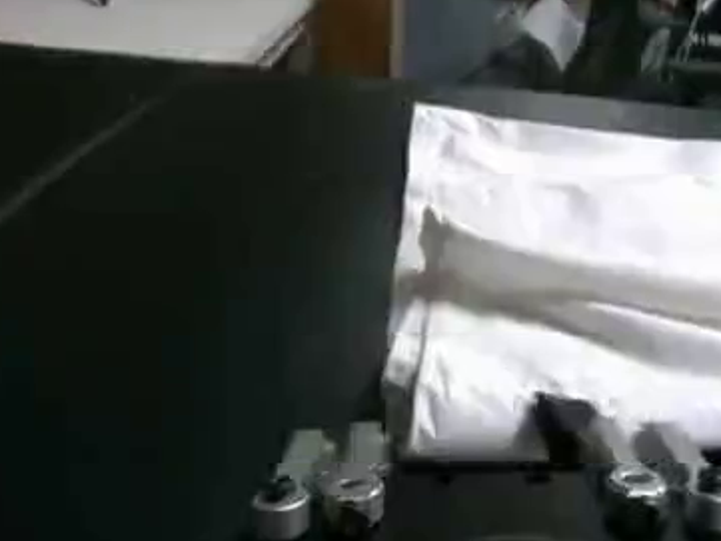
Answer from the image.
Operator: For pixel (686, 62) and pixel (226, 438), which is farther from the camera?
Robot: Pixel (686, 62).
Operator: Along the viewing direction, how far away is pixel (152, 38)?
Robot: 0.726 meters.
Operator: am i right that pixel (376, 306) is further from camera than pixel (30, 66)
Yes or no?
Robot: No.
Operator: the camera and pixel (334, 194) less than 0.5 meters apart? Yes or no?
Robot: Yes.
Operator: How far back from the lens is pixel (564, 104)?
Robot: 0.569 meters.
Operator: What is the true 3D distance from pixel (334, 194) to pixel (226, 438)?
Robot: 0.199 meters.
